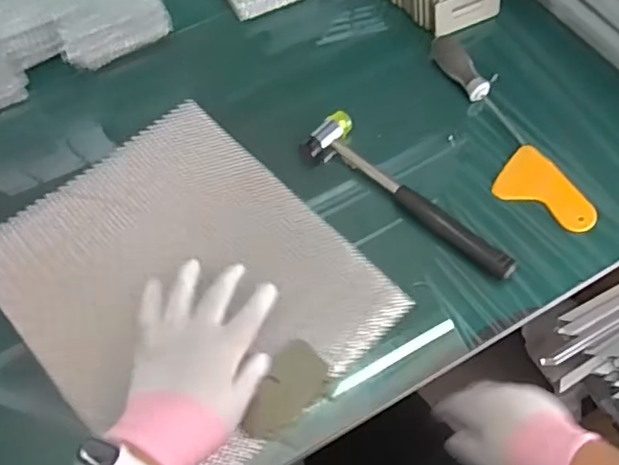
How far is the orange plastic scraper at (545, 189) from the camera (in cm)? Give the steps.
Edges: (504, 164), (595, 225)
Real size ~ 10.8 cm
Apparent size = sqrt((595 - 504)**2 + (225 - 164)**2) = 110 px
Focal length ~ 560 px
Depth = focal length * real size / apparent size = 560 * 10.8 / 110 = 55.0 cm
